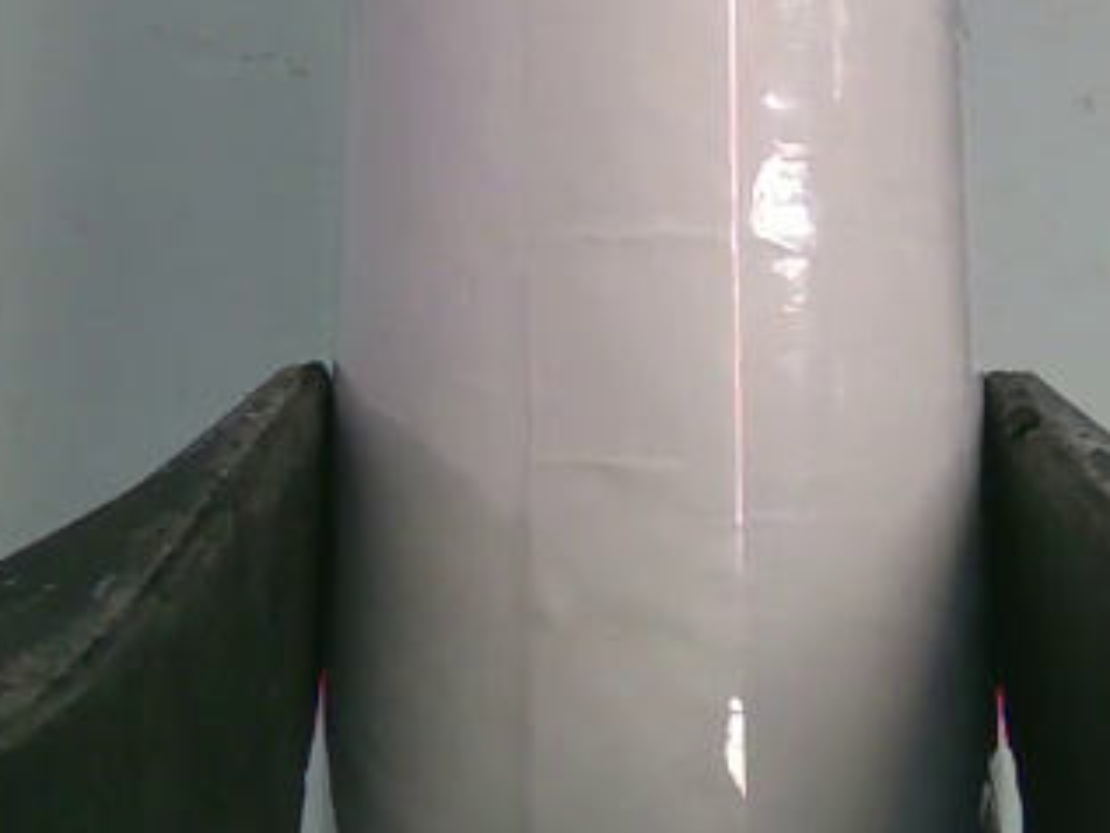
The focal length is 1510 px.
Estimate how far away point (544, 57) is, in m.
0.12
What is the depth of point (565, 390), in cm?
11.7
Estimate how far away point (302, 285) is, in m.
0.36
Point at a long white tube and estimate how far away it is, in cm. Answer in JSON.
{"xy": [660, 701], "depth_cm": 11.2}
